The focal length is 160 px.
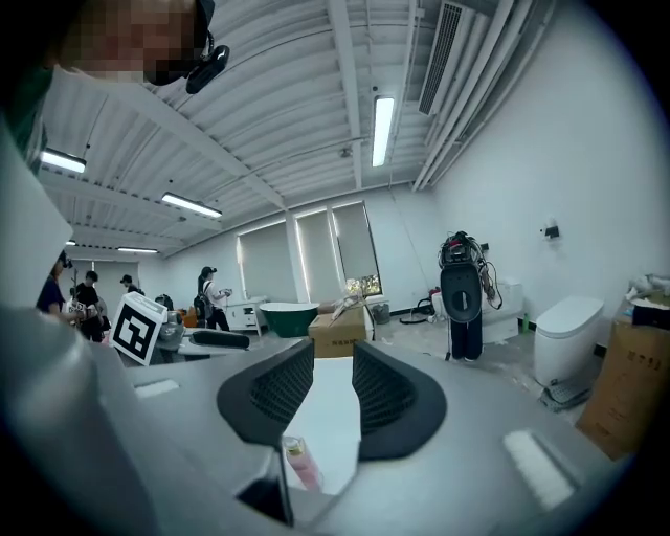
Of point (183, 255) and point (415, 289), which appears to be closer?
point (415, 289)

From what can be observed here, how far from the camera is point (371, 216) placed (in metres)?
3.282

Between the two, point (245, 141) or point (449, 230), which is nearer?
point (245, 141)

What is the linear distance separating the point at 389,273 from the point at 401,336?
1378 millimetres

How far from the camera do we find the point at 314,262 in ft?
11.500

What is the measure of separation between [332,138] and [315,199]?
1.463 m

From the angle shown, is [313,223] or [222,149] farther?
[313,223]

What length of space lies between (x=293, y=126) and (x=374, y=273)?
2.946 m

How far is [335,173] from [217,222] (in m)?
3.184

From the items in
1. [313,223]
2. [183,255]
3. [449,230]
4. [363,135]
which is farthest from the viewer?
[183,255]

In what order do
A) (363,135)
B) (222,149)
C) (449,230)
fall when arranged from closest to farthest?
(222,149), (363,135), (449,230)

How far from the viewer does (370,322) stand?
1.816 metres

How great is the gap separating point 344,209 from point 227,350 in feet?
11.742

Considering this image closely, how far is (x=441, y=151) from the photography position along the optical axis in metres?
1.798

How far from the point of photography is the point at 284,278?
11.671 feet

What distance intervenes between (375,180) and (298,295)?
3.004 metres

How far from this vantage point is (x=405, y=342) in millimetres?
1874

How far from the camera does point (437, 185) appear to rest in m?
2.724

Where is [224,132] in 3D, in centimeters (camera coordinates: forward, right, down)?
(136.4, -126.7, -158.2)

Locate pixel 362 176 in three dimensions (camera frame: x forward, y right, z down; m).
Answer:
(2.961, 0.672, -1.783)

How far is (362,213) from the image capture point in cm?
337.8

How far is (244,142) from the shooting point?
1632 millimetres

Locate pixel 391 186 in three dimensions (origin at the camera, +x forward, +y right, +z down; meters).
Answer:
(3.180, 1.354, -1.702)
